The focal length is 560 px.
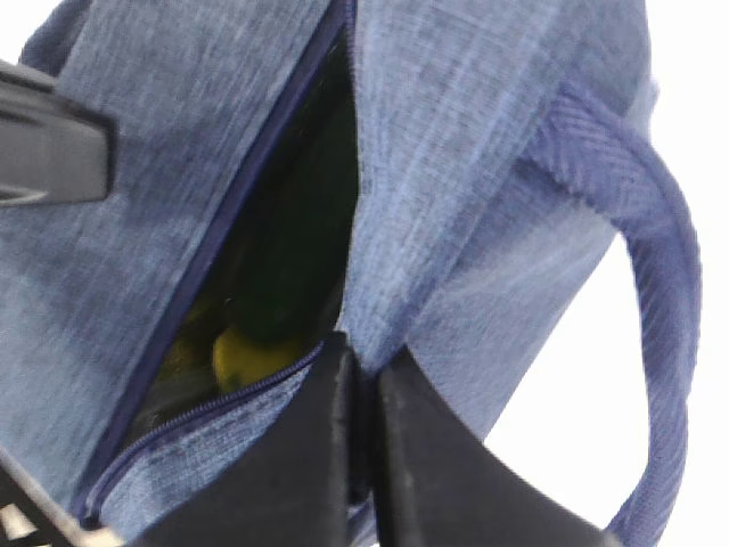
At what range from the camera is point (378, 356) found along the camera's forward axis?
10.2 centimetres

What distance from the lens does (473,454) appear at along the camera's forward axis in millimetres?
74

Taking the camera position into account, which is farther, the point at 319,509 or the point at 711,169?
the point at 711,169

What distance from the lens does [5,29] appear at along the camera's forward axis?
1.868ft

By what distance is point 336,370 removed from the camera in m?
0.10

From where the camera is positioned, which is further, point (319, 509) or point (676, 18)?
point (676, 18)

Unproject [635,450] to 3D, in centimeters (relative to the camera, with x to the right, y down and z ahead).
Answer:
(12.1, 9.0, 25.5)

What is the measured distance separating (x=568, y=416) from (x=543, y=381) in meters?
0.02

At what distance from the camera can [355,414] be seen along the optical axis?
98 millimetres

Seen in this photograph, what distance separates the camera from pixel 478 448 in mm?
76

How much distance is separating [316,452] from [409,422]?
0.050 feet

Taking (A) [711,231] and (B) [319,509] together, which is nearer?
(B) [319,509]

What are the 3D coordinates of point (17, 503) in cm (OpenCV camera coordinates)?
(-27.2, 19.5, 43.7)

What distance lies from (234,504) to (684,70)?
29.2cm

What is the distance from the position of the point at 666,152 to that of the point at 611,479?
15.5cm

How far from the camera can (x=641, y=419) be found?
256 millimetres

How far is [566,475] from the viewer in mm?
268
